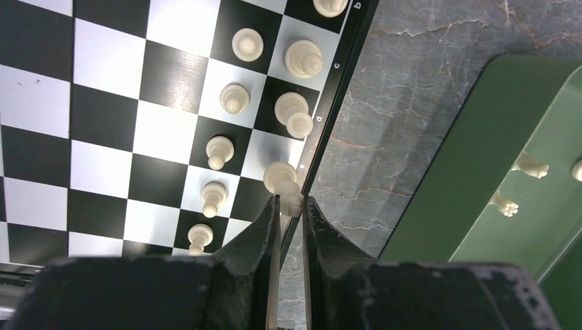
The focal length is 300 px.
**Question:** Where would you grab the board at 118,68, its left or right side, to pull it in toward the middle of the image?
A) left
B) right
**Answer:** B

**Question:** Of left or right, which half of the picture lacks the part of the board at 118,68?
A) right
B) left
**Answer:** A

